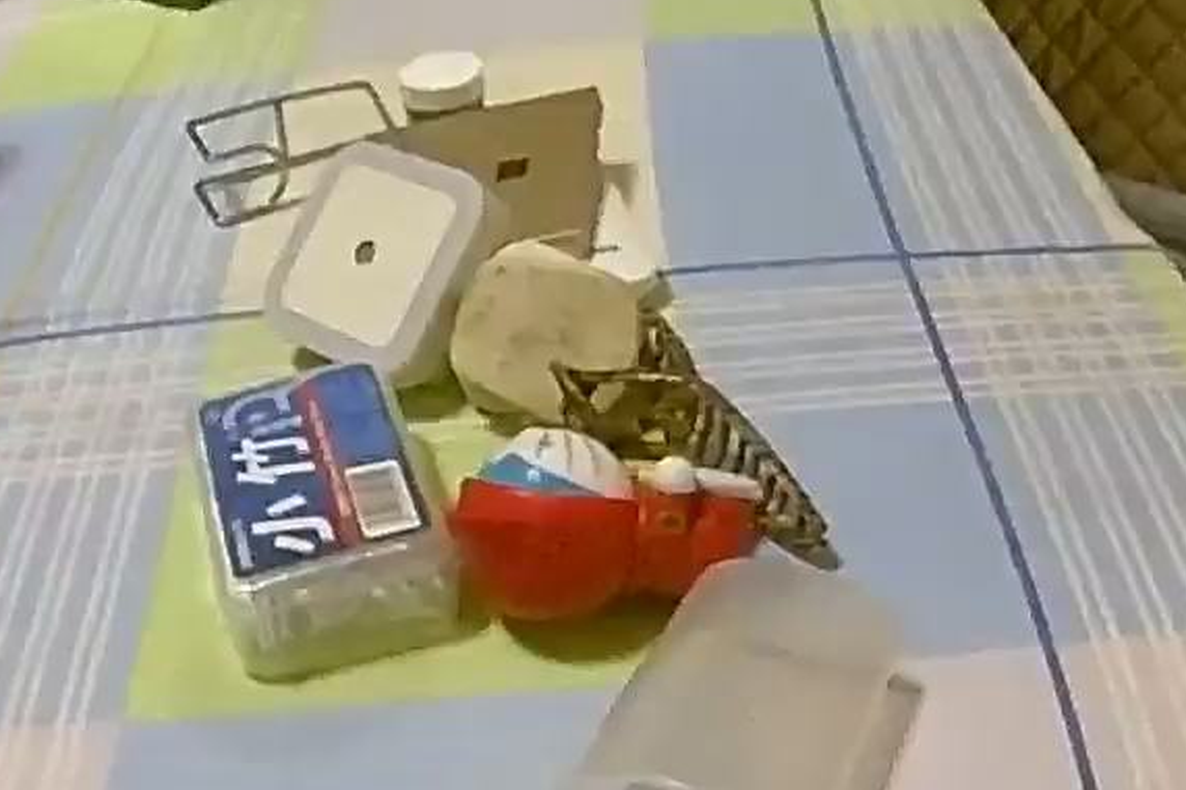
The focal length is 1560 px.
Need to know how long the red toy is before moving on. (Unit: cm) 7
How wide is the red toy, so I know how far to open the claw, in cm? 4
